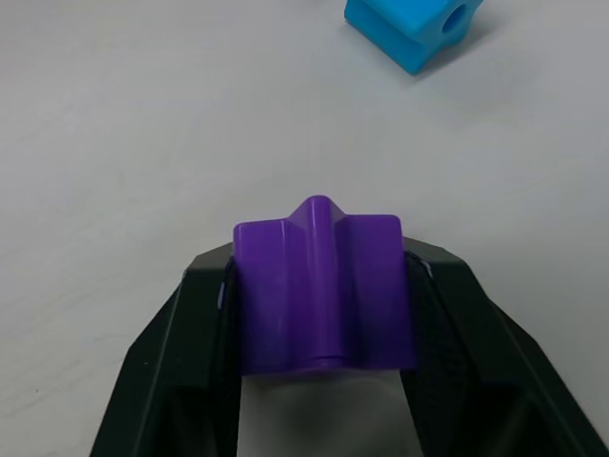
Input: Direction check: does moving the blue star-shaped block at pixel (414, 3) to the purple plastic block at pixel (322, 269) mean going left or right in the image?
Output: Left.
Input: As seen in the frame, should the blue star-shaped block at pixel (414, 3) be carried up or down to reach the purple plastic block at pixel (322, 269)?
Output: Down.
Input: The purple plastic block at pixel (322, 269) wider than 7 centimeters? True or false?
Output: False.
